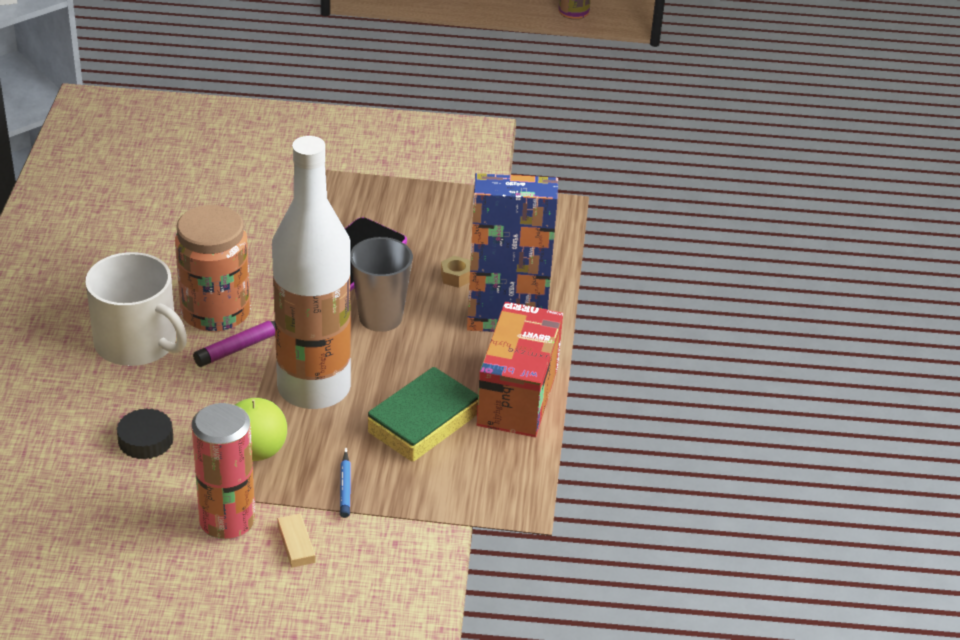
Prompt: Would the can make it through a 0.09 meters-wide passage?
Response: Yes.

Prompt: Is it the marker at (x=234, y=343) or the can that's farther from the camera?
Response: The marker.

